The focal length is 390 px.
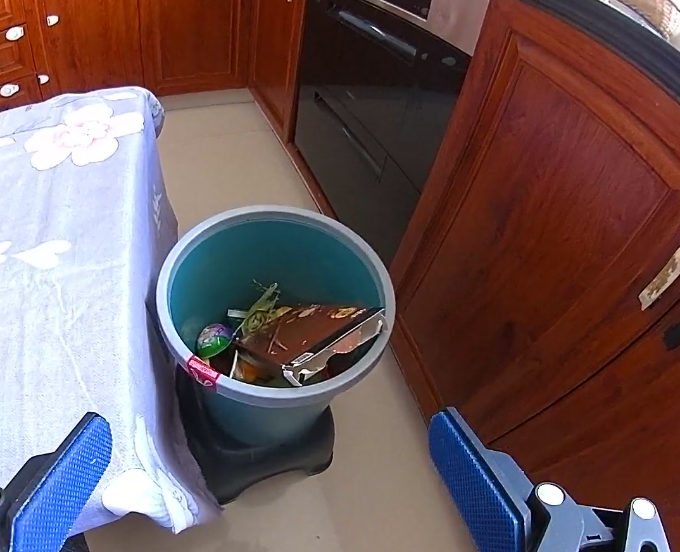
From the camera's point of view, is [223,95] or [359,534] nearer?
[359,534]

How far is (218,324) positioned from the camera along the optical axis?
0.487m

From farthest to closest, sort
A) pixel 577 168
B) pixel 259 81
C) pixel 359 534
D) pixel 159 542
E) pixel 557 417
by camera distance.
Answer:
pixel 259 81, pixel 359 534, pixel 159 542, pixel 557 417, pixel 577 168

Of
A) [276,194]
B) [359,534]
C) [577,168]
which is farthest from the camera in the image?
[276,194]

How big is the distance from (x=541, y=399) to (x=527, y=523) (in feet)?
1.444

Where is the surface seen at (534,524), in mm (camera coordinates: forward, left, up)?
(63, -44, -50)

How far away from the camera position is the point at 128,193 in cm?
34.1

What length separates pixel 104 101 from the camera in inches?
18.23

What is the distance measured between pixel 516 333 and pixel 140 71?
4.758 feet

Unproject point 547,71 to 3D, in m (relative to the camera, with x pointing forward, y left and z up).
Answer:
(0.333, -0.232, 0.219)

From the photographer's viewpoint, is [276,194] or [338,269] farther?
[276,194]

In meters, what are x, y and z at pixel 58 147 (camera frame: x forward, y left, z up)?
(0.375, 0.342, 0.173)

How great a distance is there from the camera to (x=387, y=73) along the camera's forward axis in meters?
0.607

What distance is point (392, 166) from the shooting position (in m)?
0.667

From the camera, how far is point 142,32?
1055mm

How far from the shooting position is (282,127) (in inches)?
46.10

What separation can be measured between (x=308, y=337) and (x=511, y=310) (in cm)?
27.7

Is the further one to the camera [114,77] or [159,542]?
[114,77]

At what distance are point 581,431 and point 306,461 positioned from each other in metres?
0.416

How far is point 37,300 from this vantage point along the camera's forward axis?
0.794 ft

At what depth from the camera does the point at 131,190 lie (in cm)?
34.6

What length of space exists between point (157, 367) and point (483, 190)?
440 mm

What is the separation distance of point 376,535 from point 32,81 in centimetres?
171.8
